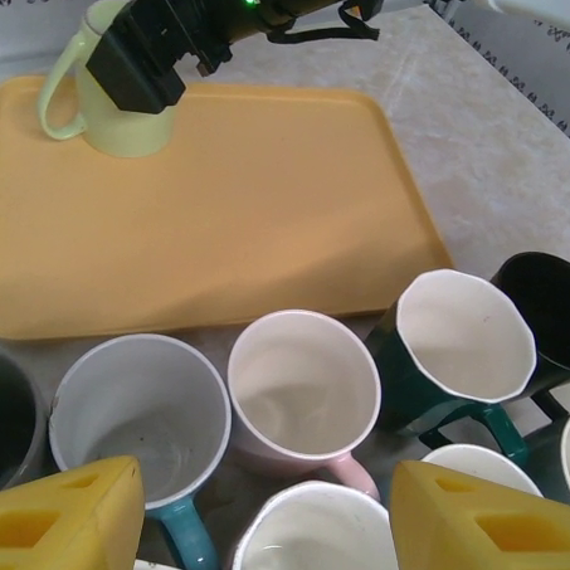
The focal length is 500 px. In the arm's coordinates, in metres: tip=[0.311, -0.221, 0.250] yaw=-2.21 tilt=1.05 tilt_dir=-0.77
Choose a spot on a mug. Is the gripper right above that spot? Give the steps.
Mug: pixel (125, 127)
Going straight down, the gripper lands at: (188, 560)
Gap right in the image ≈ -0.077 m
Gap up in the image ≈ 0.320 m
Image right, in the arm's axes = (cos(yaw), sin(yaw)) = (cos(-2.21), sin(-2.21)) = (-0.597, -0.803)
Image up, in the arm's axes = (-sin(yaw), cos(yaw)) = (0.803, -0.597)
Move = gap right · image right + gap up · image up = -0.077 · (-0.597, -0.803) + 0.320 · (0.803, -0.597) = (0.303, -0.129) m
Target = tip + move = (0.311, -0.221) + (0.303, -0.129) = (0.614, -0.350) m
Distance to move = √(0.303² + (-0.129)²) = 0.329 m
Lined up (within 0.02 m)? 0.329 ≥ 0.02, so no
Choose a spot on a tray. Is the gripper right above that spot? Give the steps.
Tray: pixel (247, 210)
Going straight down, the gripper lands at: (188, 560)
Gap right in the image ≈ 0.033 m
Gap up in the image ≈ 0.281 m
Image right, in the arm's axes = (cos(yaw), sin(yaw)) = (cos(-2.21), sin(-2.21)) = (-0.597, -0.803)
Image up, in the arm's axes = (-sin(yaw), cos(yaw)) = (0.803, -0.597)
Move = gap right · image right + gap up · image up = 0.033 · (-0.597, -0.803) + 0.281 · (0.803, -0.597) = (0.206, -0.194) m
Target = tip + move = (0.311, -0.221) + (0.206, -0.194) = (0.517, -0.415) m
Distance to move = √(0.206² + (-0.194)²) = 0.283 m
Lined up (within 0.02 m)? 0.283 ≥ 0.02, so no
